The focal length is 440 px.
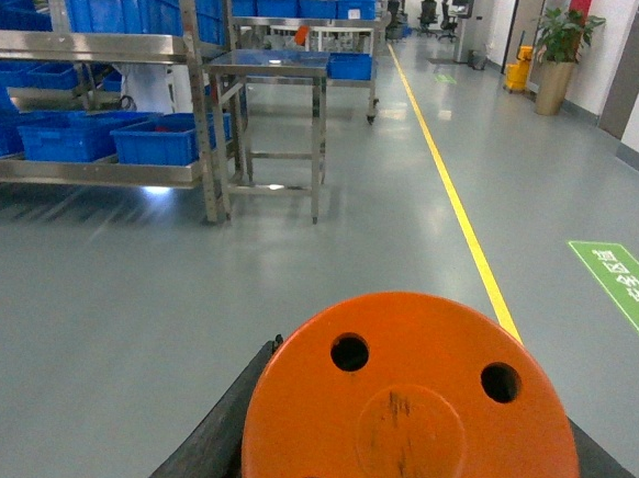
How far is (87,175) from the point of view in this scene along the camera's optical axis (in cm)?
208.4

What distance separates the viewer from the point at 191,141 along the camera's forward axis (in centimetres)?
210.3

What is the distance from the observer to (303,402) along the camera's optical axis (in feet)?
0.214

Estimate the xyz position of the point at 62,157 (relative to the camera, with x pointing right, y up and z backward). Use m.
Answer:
(-1.222, 0.388, -2.120)

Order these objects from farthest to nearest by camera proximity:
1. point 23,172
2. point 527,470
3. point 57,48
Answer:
point 23,172, point 57,48, point 527,470

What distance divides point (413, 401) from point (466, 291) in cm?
189.0

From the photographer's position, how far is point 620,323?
1663 millimetres

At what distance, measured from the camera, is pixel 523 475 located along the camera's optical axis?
62 millimetres

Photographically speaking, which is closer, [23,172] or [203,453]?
[203,453]

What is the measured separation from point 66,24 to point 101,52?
77.6 cm

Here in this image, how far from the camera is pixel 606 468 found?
0.066 m

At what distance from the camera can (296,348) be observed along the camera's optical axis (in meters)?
0.068

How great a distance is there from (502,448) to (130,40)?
2.054 metres

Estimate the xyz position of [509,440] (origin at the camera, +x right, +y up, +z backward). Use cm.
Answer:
(2.8, -3.0, -6.3)

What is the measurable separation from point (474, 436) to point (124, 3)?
2.073m

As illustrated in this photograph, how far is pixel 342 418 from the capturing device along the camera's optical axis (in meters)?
0.065

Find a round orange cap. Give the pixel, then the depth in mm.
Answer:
[406,410], 64 mm

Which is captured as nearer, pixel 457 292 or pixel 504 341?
pixel 504 341
